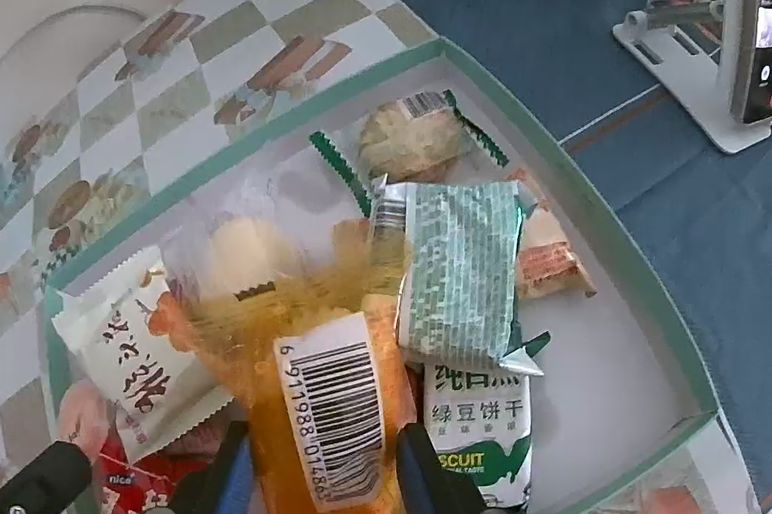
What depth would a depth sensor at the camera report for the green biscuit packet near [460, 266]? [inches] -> 5
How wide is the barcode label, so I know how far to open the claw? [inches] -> 1
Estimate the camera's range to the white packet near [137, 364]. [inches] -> 7
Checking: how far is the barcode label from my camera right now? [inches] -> 5
